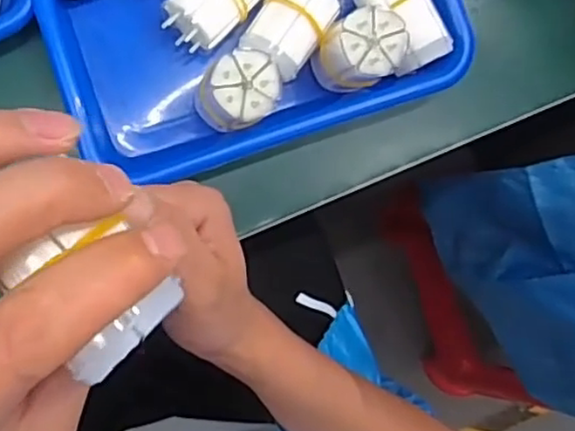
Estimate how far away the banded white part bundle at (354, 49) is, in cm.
37.8
